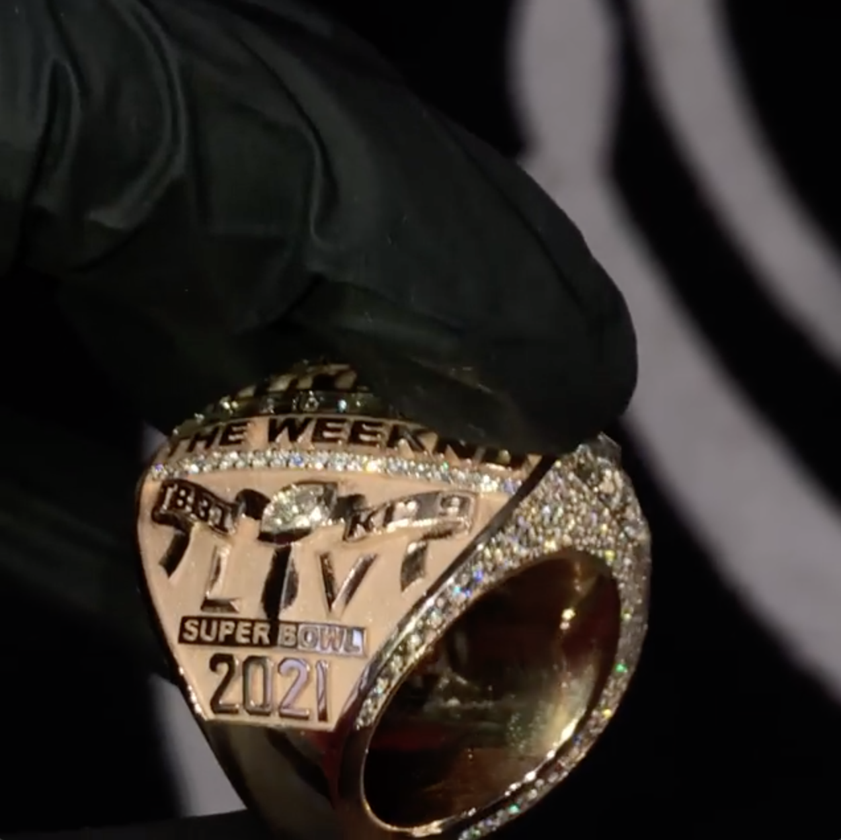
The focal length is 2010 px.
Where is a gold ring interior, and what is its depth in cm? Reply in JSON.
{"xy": [496, 694], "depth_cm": 12.7}
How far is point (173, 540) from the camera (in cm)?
11.7
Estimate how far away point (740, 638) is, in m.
0.173
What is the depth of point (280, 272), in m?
0.103
